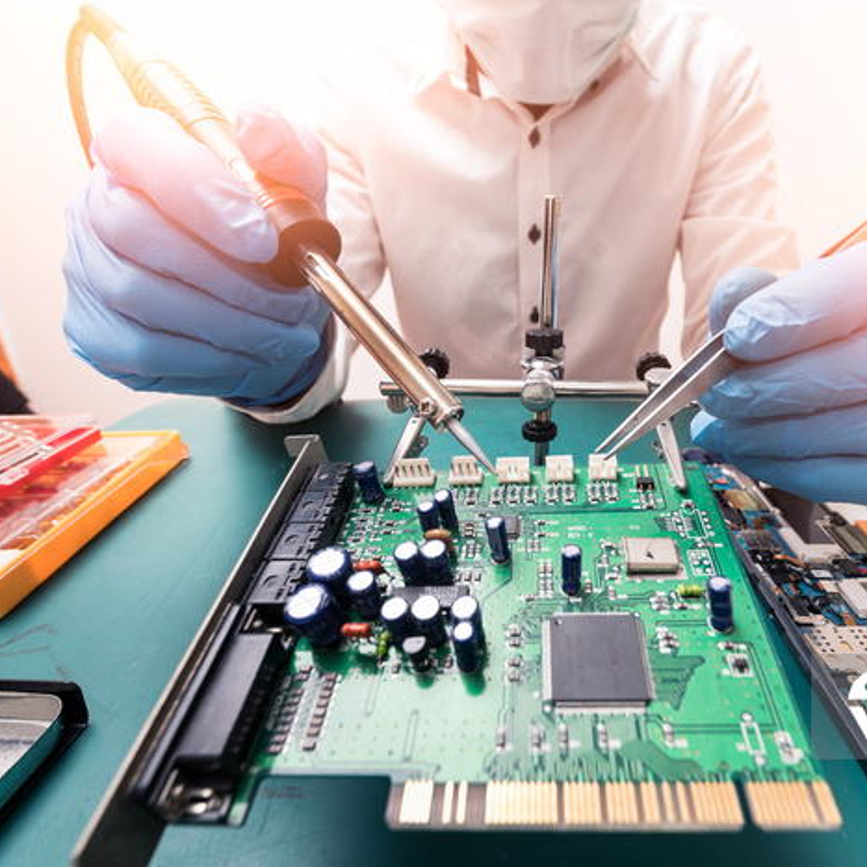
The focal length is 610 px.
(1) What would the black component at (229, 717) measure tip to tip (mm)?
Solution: ~39 mm.
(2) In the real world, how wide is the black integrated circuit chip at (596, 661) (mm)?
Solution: ~26 mm.
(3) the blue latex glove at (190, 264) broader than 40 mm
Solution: Yes.
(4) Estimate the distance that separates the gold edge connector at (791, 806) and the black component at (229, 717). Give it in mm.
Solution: ~108 mm.
